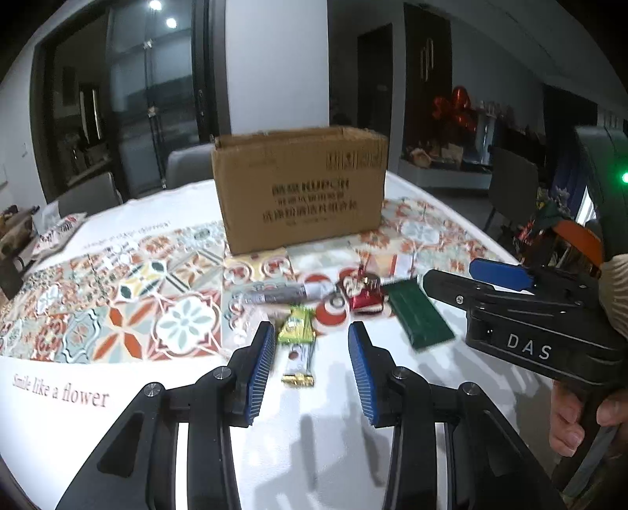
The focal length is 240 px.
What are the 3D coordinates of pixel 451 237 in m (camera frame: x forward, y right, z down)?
(0.369, 0.246, -0.051)

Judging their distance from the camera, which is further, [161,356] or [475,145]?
[475,145]

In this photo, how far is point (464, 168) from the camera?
221.5 cm

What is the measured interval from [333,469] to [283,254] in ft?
0.89

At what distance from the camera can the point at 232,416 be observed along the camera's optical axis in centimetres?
6.5

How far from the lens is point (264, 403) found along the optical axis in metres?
0.17

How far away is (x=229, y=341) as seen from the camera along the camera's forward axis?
0.729 ft

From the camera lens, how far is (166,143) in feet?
3.89

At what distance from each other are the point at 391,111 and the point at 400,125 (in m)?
0.26

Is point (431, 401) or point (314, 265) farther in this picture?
point (314, 265)

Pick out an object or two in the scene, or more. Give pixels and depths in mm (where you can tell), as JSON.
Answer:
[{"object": "box", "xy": [298, 195], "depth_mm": 301}, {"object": "tablecloth", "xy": [59, 392]}]

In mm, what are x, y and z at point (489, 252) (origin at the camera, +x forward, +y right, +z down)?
(335, 309, -26)

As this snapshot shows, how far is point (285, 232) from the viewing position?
1.085 ft

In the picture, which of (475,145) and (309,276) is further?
(475,145)

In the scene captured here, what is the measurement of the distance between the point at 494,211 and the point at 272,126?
5.135 feet

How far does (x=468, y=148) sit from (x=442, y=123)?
608 mm

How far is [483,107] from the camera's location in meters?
1.94

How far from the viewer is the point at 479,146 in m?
2.33
